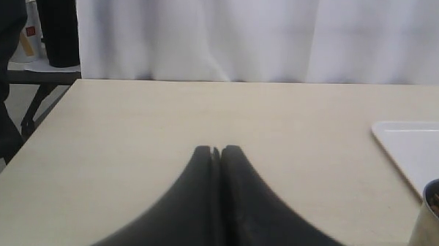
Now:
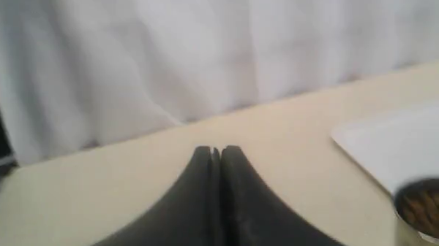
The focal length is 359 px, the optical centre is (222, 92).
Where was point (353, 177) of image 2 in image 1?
[384, 169]
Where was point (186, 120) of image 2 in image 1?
[234, 78]
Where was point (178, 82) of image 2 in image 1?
[238, 40]
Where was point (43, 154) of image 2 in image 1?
[104, 72]
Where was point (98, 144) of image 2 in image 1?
[152, 77]
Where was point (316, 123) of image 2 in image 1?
[359, 113]
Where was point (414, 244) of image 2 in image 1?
[435, 233]
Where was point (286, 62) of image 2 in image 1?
[346, 48]
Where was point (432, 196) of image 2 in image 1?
out of view
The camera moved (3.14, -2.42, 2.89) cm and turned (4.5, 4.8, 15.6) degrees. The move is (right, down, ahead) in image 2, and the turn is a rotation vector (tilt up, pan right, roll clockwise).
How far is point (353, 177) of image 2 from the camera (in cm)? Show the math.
In image 1: (384, 169)
Lens distortion: small
With the camera's turn undone = (384, 169) rotated by (-4.5, -4.8, -15.6) degrees = (369, 154)
Disparity in y = 154 - 177 = -23 px
Pixels from centre = 154 - 92 = 62 px
Depth = (focal length * move down - pixels from centre * move ahead) / disparity = (359 * (-2.42) - 62 * 2.89) / (-23) = (-868.78 - 179.18) / (-23) = -1047.96 / (-23) = 45.6 cm
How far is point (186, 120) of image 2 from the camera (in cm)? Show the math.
In image 1: (234, 78)
Lens distortion: small
With the camera's turn undone = (234, 78) rotated by (-4.5, -4.8, -15.6) degrees = (204, 107)
Disparity in x = 204 - 186 = 18 px
Pixels from centre = 204 - 222 = -18 px
Depth = (focal length * move right - pixels from centre * move ahead) / disparity = (359 * 3.14 - (-18) * 2.89) / 18 = (1127.26 - (-52.02)) / 18 = 1179.28 / 18 = 65.5 cm
